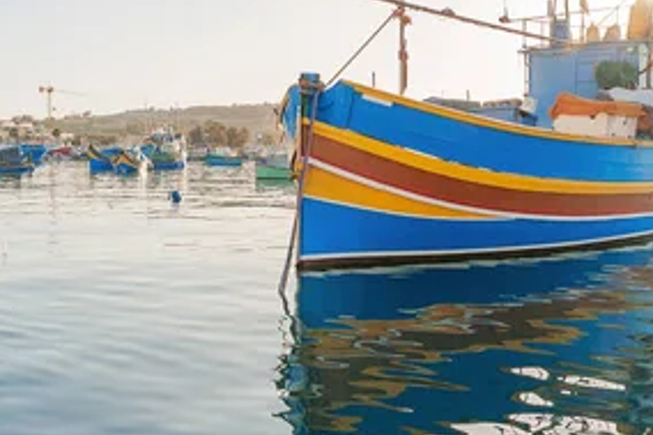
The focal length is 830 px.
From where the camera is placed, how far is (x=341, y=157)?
1554cm

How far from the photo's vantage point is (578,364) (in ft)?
30.5

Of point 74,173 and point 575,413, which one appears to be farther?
point 74,173

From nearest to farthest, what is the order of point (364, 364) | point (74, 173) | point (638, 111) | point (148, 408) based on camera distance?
1. point (148, 408)
2. point (364, 364)
3. point (638, 111)
4. point (74, 173)

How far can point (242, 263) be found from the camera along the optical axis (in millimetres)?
18127

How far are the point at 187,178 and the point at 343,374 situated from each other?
62.5 metres

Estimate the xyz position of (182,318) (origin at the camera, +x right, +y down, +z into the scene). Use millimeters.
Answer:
(-2060, 1451, 11824)

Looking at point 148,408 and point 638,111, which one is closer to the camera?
point 148,408

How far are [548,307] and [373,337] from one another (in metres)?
3.54

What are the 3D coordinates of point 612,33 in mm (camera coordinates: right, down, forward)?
(8302, -5329, 24229)

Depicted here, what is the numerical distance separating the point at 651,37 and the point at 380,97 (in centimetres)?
1195

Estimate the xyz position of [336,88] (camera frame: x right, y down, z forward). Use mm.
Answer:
(188, -2373, 15367)

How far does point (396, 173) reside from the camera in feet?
52.1

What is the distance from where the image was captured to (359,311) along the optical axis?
12.5m

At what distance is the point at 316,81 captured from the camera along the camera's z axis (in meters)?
15.3

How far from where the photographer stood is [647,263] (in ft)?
59.3

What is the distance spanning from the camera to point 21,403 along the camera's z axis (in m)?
7.61

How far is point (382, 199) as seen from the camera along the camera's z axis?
16.0 meters

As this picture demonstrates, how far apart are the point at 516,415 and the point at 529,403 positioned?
419mm

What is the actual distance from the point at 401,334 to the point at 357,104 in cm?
582

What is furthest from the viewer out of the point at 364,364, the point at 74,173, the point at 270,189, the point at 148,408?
the point at 74,173

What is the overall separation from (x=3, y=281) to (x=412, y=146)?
8.06 meters

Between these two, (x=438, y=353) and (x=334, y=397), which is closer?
(x=334, y=397)
